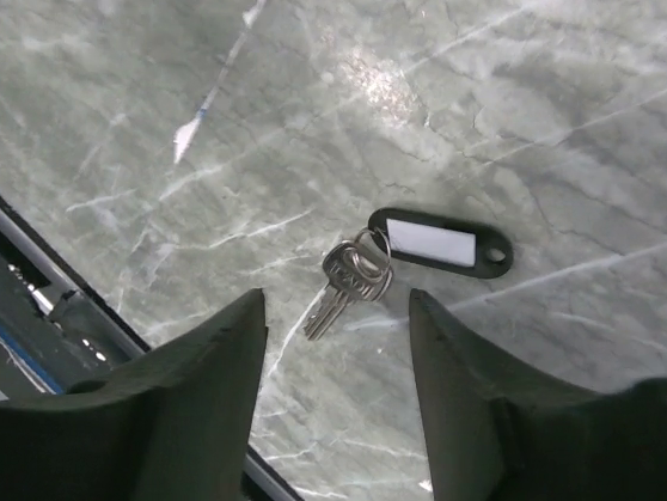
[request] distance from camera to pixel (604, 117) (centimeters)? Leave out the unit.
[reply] 12.2
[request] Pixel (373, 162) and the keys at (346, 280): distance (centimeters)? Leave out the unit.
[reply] 4.7
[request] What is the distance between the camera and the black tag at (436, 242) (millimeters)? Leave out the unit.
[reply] 156
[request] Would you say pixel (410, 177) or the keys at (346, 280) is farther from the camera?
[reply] keys at (346, 280)
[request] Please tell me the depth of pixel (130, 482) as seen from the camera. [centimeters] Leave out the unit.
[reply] 6.4
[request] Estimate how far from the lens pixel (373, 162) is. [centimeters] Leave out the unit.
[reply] 15.6
